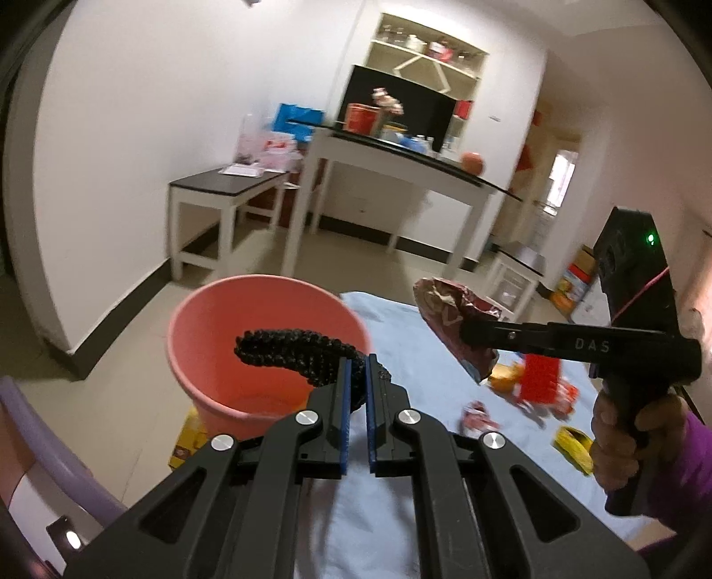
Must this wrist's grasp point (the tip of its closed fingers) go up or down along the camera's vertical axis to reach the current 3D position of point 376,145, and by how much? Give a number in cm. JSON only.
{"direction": "up", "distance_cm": 49.5}

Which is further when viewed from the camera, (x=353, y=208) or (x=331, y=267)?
(x=353, y=208)

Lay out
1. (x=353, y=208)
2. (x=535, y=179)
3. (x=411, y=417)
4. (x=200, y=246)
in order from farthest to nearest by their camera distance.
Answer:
(x=535, y=179)
(x=353, y=208)
(x=200, y=246)
(x=411, y=417)

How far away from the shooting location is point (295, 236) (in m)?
0.93

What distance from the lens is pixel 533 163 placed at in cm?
276.2

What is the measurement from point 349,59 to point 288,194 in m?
1.13

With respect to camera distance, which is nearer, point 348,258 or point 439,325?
point 439,325

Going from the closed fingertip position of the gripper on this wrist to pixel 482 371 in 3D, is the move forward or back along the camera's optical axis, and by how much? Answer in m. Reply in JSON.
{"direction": "forward", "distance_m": 0.038}

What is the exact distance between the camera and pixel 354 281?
154.8cm

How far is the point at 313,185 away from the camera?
1.80 m

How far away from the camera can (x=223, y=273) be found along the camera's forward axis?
41.57 inches

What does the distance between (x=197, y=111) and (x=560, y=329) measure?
1.29 metres

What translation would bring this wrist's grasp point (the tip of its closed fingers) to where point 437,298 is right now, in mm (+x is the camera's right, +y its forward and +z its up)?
(58, 60, 31)

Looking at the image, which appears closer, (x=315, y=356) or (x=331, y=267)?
(x=315, y=356)

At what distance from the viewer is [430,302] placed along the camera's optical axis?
193 mm

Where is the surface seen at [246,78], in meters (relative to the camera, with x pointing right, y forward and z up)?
(-0.597, 1.048, 1.161)

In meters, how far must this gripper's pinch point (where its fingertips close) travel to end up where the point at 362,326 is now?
0.19

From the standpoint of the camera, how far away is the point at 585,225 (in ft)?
6.67

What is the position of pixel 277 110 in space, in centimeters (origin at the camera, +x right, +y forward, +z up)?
(-57.0, 156.9, 130.2)

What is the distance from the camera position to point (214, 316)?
1.056 feet

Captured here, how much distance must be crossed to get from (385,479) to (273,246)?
1.58 m

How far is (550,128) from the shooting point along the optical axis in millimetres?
2414

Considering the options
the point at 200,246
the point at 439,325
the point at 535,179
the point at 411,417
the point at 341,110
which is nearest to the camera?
the point at 411,417

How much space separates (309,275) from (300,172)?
787mm

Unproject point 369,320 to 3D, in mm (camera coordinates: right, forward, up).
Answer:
(17, 389, -38)

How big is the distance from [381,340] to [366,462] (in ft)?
0.57

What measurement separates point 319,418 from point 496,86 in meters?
2.44
